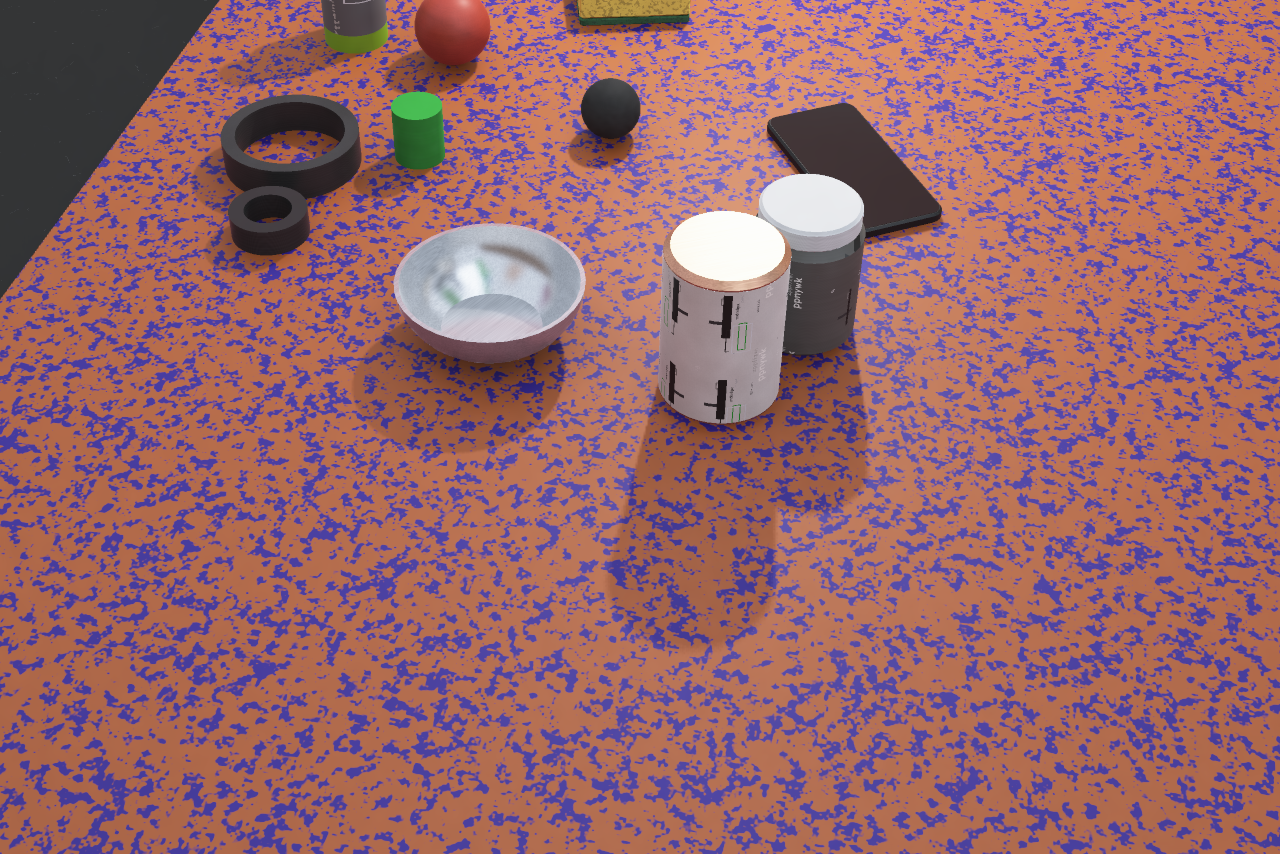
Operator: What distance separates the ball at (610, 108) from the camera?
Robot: 51.2 inches or so.
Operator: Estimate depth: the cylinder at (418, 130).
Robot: It's about 50.2 inches away.
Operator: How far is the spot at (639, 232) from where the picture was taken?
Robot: 49.2 inches.
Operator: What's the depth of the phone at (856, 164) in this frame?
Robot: Depth: 51.2 inches.
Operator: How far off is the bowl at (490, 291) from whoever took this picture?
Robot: I'd say 46.9 inches.
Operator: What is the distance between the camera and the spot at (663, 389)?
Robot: Approximately 43.9 inches.
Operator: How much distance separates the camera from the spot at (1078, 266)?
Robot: Maybe 48.5 inches.
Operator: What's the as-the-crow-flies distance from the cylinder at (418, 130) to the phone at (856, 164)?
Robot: It's about 12.1 inches.
